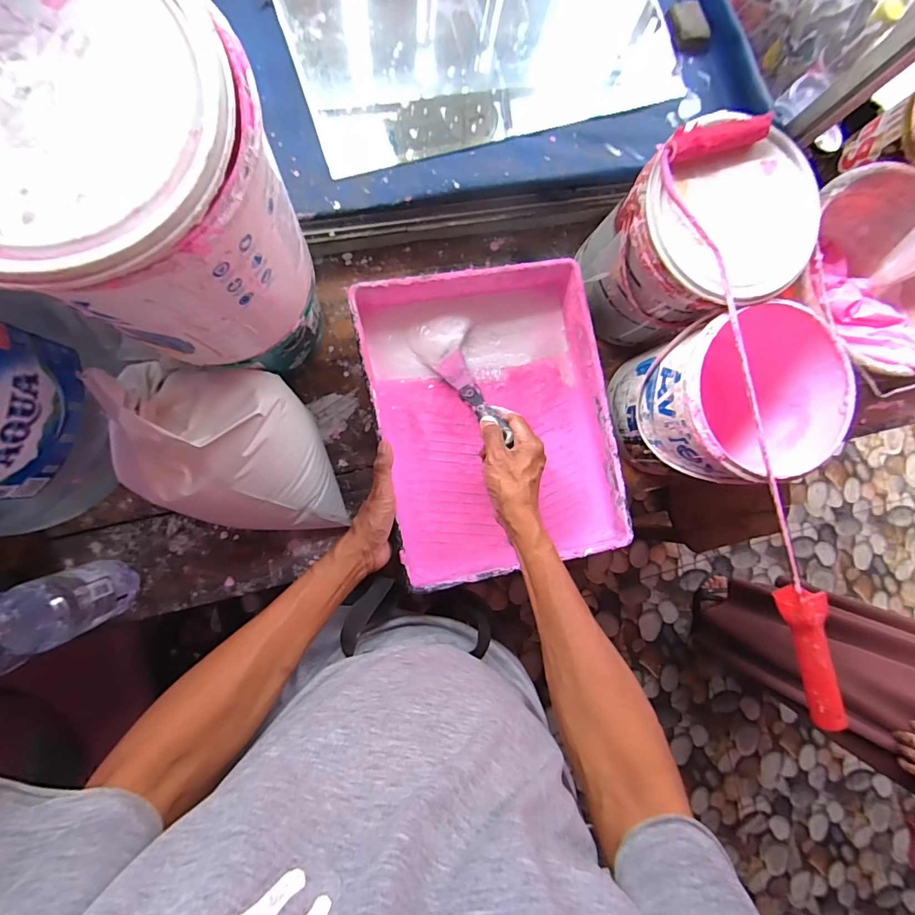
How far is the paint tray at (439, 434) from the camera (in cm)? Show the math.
Edges: (453, 271), (514, 572)
Actual span ≈ 37.7 cm
Apparent span = sqrt((514 - 453)^2 + (572 - 271)^2) = 307 px
Focal length ≈ 440 px
Distance from the camera = focal length * actual span / apparent span = 440 * 37.7 / 307 = 54.0 cm
